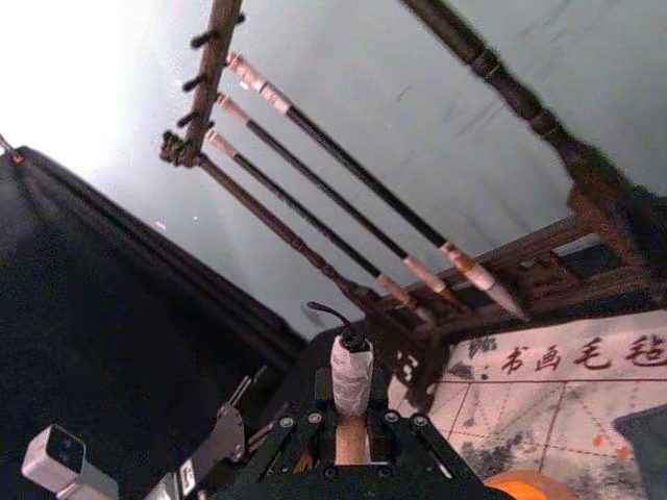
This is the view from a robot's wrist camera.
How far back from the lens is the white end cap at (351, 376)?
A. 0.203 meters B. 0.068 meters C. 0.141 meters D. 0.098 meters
C

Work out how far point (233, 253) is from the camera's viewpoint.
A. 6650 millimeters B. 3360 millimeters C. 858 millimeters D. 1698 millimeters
C

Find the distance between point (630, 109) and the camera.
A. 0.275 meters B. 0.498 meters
A

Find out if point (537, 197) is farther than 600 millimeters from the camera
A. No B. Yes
A

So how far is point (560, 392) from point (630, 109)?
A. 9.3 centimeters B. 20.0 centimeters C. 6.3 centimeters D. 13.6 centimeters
B

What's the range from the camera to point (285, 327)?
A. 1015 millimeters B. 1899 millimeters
A

